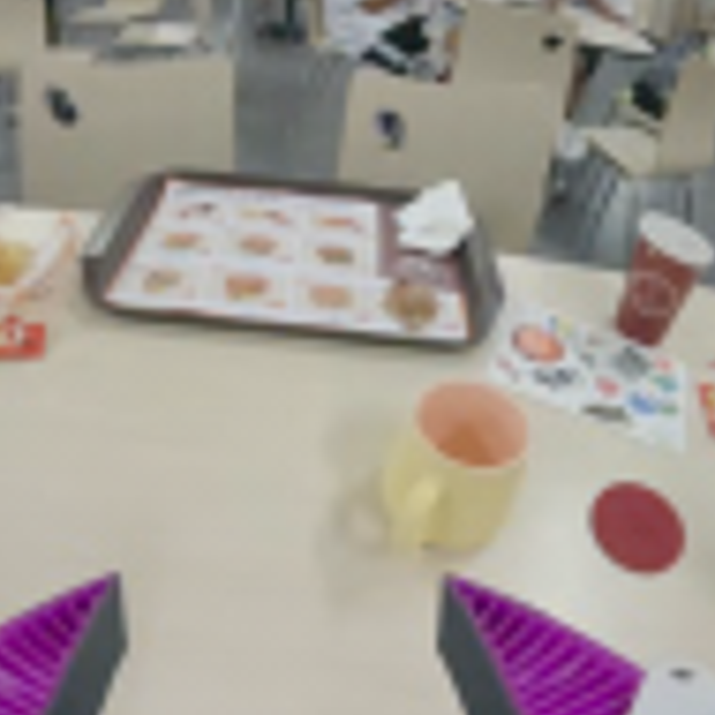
Q: Guess how far the flat tray at (282,259) is from the lens. In m, please.
A: Approximately 0.705 m.
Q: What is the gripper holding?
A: The gripper is open and isn't holding anything.
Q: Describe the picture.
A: An open gripper with purple ribbed fingers faces a pale table with a yellow mug, a dark tray with a printed paper liner, a red paper cup and a red disc, with chairs behind.
Q: What's the camera's distance to point (86,206) in m?
A: Approximately 0.965 m.
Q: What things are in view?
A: Yellow mug, dark tray, printed liner, crumpled white paper, dark red cup, red disc, sheet with colourful pictures, table, chairs.
Q: The dark red cup at (651,289) or the big pale table at (161,470), farther from camera?
A: The dark red cup.
